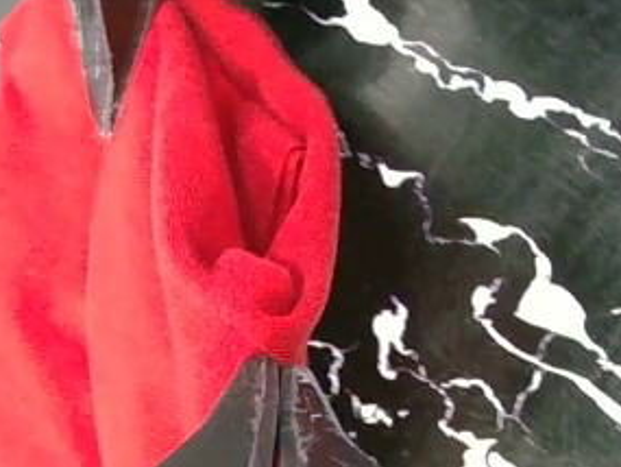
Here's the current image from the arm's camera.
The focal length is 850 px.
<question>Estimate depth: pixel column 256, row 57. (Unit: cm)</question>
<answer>25.7 cm</answer>
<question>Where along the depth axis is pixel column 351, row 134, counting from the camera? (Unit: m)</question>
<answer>0.273 m</answer>
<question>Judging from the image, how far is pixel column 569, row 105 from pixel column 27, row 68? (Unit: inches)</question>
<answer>7.0 in</answer>
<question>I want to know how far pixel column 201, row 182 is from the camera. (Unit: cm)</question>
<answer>22.8 cm</answer>
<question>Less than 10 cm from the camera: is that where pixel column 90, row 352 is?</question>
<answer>no</answer>
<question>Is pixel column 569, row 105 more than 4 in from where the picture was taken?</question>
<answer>yes</answer>
